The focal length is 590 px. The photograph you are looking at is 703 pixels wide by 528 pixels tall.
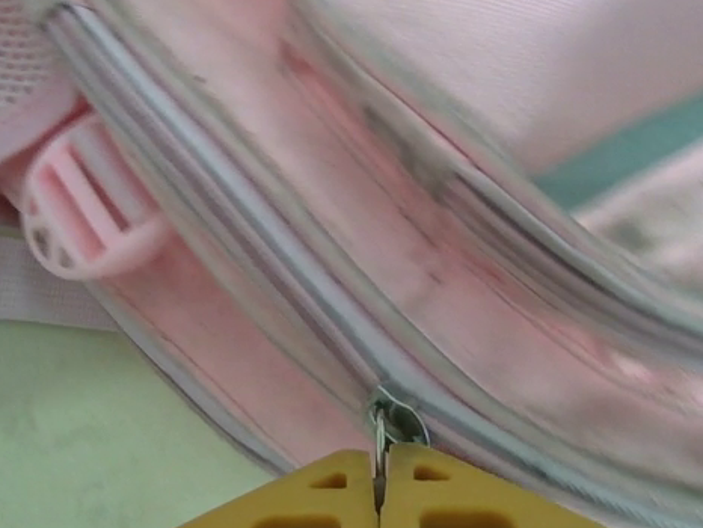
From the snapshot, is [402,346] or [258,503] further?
[402,346]

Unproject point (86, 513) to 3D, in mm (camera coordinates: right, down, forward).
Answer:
(-80, 75, 180)

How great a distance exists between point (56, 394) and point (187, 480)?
49 mm

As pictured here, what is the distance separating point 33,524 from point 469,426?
0.146 m

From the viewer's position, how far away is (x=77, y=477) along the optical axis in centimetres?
18.1

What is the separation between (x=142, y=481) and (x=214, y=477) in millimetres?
22

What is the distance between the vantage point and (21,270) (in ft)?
0.614

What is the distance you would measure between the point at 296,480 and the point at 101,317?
135 mm

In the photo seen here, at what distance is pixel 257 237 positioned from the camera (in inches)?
3.99

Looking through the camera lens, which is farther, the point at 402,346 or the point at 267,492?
the point at 402,346

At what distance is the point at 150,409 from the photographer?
7.57 inches

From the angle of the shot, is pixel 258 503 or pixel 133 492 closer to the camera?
pixel 258 503

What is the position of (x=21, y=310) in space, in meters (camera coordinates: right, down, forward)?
(-0.102, 0.014, 0.185)

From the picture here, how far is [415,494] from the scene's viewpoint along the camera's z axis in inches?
2.93

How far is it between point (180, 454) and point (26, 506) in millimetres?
45

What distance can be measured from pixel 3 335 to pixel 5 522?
54 mm

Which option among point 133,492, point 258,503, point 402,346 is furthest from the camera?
point 133,492

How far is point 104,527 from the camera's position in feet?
0.592

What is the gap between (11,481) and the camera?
0.574 feet

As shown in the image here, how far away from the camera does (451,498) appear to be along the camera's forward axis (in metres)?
0.073

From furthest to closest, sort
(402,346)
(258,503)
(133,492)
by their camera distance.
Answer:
1. (133,492)
2. (402,346)
3. (258,503)

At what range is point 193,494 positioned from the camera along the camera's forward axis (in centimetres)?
19.1

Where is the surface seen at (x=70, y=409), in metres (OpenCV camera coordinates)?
(-0.087, 0.045, 0.184)
